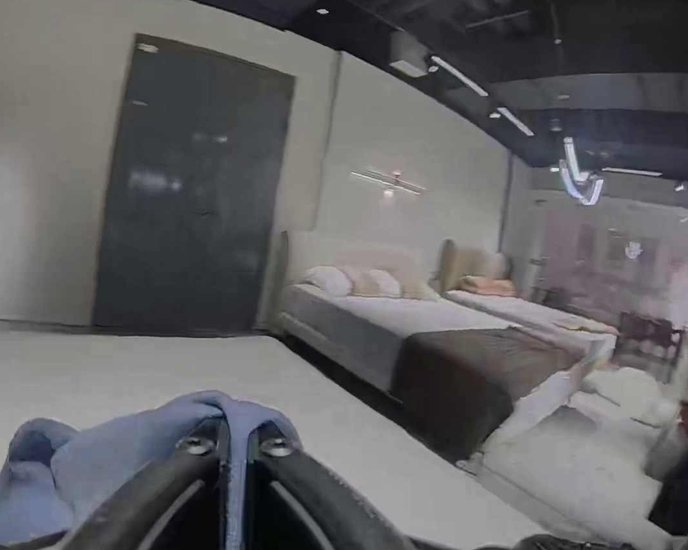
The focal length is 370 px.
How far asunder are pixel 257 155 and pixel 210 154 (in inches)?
16.14

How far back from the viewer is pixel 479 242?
5147mm

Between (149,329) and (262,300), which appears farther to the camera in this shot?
(262,300)

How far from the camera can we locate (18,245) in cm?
183.8

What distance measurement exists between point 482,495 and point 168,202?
8.712ft

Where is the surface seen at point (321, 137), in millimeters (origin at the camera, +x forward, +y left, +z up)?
(3276, 166, 1262)

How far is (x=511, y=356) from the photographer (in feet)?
6.538

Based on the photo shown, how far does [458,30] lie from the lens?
366.4cm

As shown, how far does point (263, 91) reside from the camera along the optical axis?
2834 mm

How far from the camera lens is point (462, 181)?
4.657 meters

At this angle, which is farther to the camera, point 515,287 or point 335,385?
point 515,287

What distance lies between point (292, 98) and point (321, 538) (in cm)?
338.9

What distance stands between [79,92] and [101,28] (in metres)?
0.549

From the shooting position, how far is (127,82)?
213.3cm

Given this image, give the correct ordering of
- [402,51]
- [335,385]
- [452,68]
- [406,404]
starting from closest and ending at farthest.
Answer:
[335,385]
[406,404]
[452,68]
[402,51]

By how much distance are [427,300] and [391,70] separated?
2.447 m

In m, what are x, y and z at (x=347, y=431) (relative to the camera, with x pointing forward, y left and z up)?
(0.891, -0.023, -0.391)

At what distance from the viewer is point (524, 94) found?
3.678 meters

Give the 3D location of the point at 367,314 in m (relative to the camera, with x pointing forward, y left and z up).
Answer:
(2.436, -0.157, -0.256)

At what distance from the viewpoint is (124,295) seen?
243.5 centimetres

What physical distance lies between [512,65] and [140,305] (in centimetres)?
434.5

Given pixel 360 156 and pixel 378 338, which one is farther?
pixel 360 156

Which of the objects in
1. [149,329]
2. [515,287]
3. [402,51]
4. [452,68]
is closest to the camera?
[149,329]
